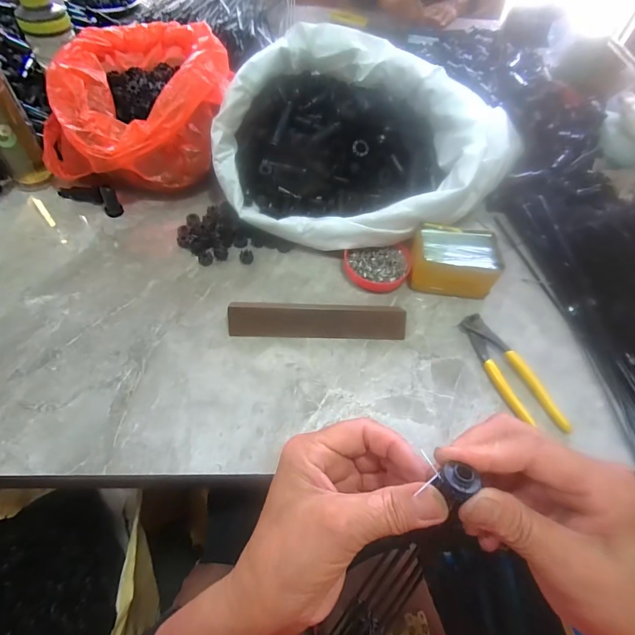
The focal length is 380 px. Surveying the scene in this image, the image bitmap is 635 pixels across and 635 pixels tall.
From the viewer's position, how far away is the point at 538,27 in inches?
38.06

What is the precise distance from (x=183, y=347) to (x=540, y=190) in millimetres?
605

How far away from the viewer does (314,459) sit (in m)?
0.22

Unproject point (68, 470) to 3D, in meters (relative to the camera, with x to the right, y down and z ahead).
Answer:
(-0.243, 0.149, 0.370)

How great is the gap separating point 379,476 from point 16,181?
2.235ft

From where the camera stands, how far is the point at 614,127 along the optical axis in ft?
2.20

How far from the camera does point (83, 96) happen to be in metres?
0.51

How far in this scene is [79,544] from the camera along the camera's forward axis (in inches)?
23.03

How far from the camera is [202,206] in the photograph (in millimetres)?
580

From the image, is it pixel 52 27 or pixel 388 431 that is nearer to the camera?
pixel 388 431

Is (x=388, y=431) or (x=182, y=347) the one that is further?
(x=182, y=347)

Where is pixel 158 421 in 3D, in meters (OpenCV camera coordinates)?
(-0.169, 0.111, 0.401)

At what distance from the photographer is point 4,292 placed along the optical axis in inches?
18.60

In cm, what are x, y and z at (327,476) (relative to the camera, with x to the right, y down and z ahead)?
(0.6, 9.4, 22.3)

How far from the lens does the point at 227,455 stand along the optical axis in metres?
0.39

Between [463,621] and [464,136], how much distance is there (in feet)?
3.67

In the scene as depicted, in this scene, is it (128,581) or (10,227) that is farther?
(10,227)

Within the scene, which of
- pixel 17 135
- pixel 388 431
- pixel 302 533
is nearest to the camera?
pixel 302 533

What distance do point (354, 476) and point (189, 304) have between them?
326mm

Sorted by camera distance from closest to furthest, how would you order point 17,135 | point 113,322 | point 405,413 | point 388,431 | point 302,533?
point 302,533 < point 388,431 < point 405,413 < point 113,322 < point 17,135

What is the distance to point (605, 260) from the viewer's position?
51.9cm

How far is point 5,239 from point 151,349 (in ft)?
0.94

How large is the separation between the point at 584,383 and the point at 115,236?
25.74 inches
